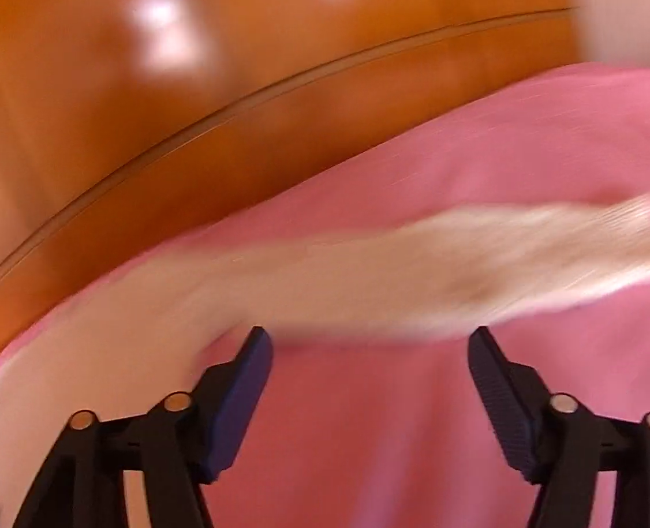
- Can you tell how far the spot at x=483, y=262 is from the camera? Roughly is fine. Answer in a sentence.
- I'd estimate 23 centimeters.
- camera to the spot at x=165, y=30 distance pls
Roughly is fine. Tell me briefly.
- 41 centimeters from the camera.
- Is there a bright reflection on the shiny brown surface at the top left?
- Yes, there is.
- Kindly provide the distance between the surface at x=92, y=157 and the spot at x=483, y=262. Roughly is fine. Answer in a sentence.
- I'd say 57 centimeters.
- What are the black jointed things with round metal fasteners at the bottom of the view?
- They are the two fingers of my gripper.
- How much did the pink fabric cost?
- I can't tell the price of the pink fabric from a photo.
